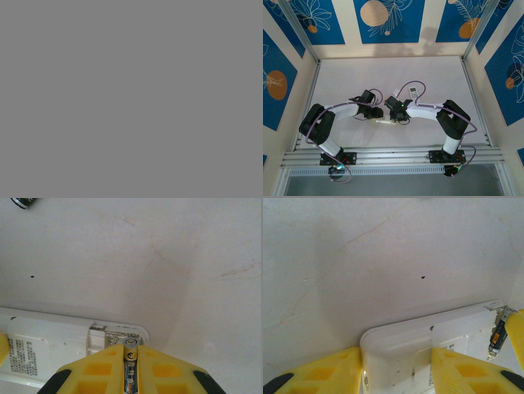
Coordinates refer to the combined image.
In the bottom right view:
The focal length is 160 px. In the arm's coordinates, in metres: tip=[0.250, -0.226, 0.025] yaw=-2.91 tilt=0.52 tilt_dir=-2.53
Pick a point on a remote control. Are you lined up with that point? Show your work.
Remote control: at (401, 345)
Where the gripper would land: (396, 355)
Error right in the image ~ -0.001 m
Error up in the image ~ 0.010 m
Image right, in the arm's axes = (cos(yaw), sin(yaw)) = (cos(-2.91), sin(-2.91)) = (-0.973, -0.230)
Image up, in the arm's axes = (-sin(yaw), cos(yaw)) = (0.230, -0.973)
Move = error right * image right + error up * image up = -0.001 * (-0.973, -0.230) + 0.010 * (0.230, -0.973) = (0.003, -0.010) m
Goal = tip + move = (0.250, -0.226) + (0.003, -0.010) = (0.253, -0.236) m
Length of the move = sqrt(0.003**2 + (-0.010)**2) = 0.010 m
Lined up (within 0.02 m)? 0.010 < 0.02, so yes
